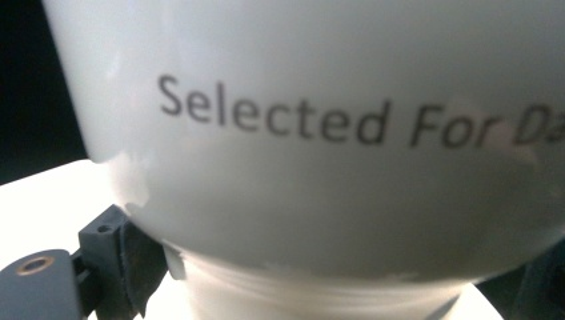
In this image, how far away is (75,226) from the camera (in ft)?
1.36

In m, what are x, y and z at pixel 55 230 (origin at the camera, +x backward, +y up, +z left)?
(-0.404, -0.099, 0.318)

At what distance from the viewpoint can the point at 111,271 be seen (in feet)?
0.24

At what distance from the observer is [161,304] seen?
299mm

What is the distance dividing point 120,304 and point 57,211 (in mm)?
481

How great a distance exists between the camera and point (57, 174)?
0.56 meters

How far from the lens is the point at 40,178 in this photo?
54.0 centimetres

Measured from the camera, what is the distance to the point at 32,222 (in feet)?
1.37

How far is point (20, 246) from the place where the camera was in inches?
14.53

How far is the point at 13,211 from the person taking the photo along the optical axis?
0.44m

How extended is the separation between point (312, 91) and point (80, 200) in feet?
1.83

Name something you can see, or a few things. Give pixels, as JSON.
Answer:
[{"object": "tumbler", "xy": [320, 134]}]

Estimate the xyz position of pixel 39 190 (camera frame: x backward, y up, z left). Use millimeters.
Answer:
(-499, -53, 421)
